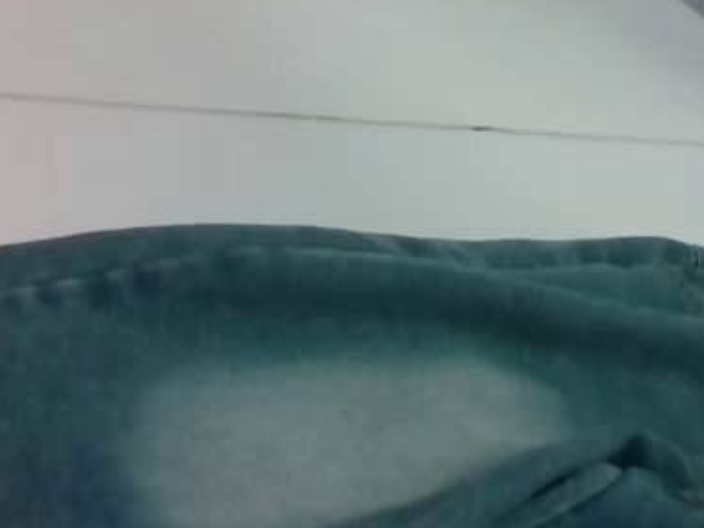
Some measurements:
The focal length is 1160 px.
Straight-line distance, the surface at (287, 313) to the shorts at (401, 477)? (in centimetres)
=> I'd say 7.5 cm.
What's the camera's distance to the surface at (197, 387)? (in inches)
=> 14.4 in or so.
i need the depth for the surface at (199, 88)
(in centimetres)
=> Maybe 54.7 cm.
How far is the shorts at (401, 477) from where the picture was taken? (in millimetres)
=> Maybe 364 mm.
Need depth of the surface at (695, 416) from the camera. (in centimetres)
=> About 45.2 cm.
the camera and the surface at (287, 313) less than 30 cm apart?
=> no
